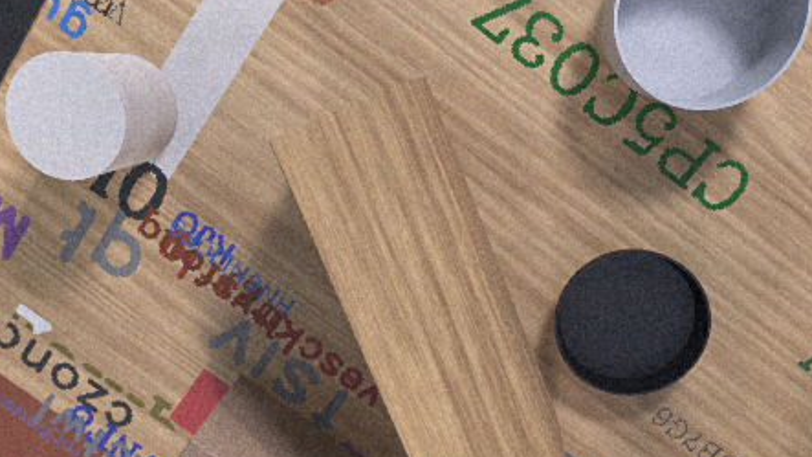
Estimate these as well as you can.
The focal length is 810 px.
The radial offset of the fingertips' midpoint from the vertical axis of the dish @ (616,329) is 3.0 in.
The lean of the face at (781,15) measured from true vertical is 2 degrees.
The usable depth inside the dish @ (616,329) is 0.4 in.
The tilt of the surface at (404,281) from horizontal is 0 degrees.
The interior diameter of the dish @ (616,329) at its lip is 2.2 in.
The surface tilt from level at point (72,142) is 0 degrees.
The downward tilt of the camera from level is 78 degrees.
